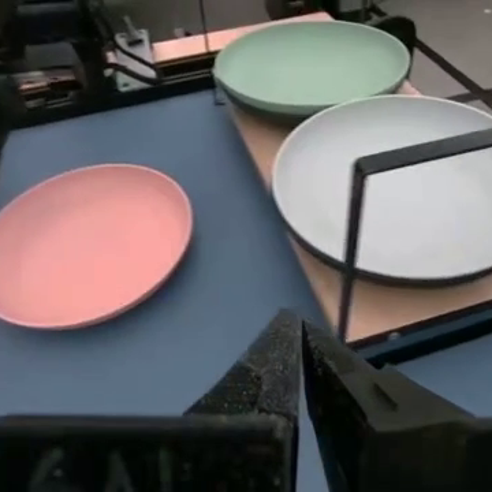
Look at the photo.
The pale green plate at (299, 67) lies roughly 43.3 centimeters from the fingertips.
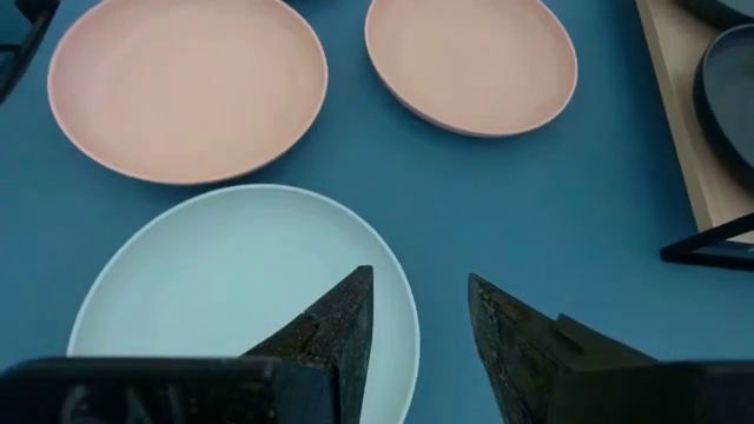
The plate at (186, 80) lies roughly 28.0 centimeters from the fingertips.
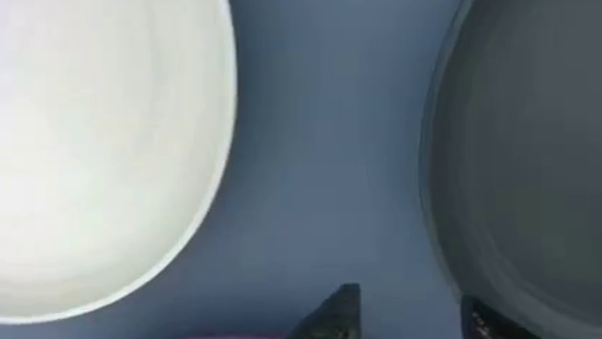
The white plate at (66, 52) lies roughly 14.0 centimeters from the fingertips.
